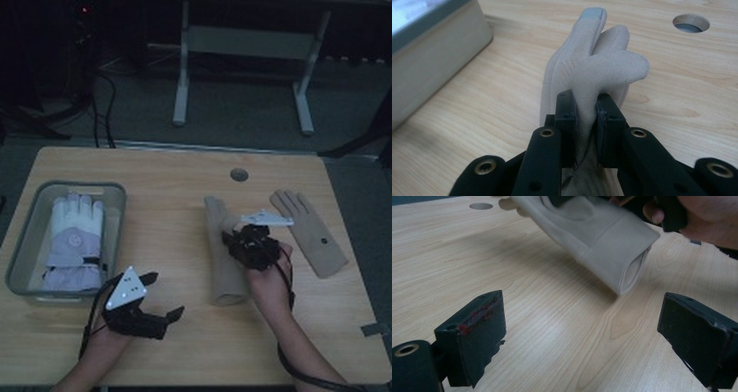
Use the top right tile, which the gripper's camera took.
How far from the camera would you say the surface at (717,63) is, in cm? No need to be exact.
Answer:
roughly 22 centimeters
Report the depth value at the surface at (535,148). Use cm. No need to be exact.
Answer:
roughly 6 centimeters
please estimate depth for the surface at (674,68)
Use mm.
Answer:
roughly 226 millimeters
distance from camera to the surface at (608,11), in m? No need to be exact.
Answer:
roughly 0.32 meters
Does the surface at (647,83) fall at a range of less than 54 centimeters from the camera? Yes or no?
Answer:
yes
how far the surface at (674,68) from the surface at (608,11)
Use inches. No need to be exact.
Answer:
roughly 6 inches
